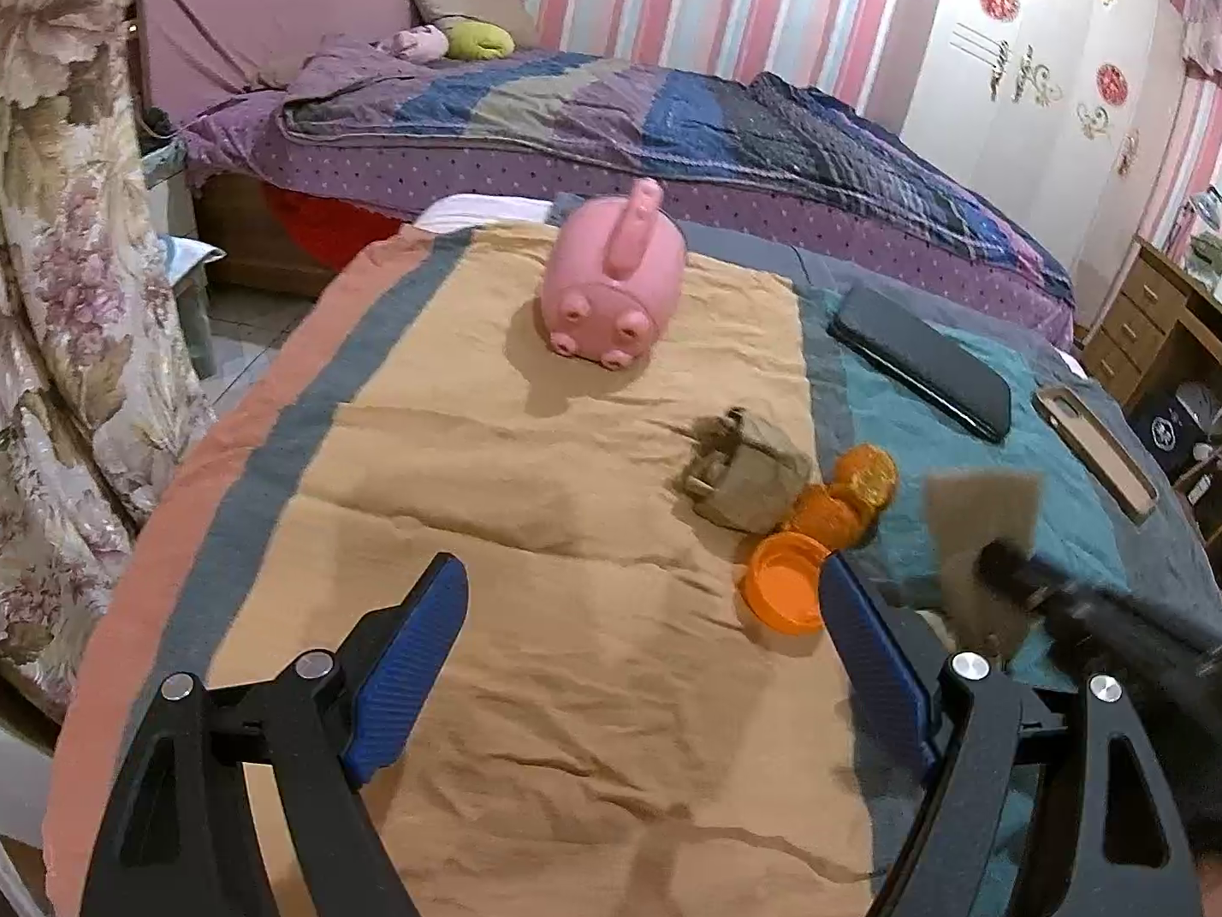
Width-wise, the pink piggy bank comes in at 71 mm.
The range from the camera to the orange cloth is 182 mm.
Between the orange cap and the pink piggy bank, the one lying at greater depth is the pink piggy bank.
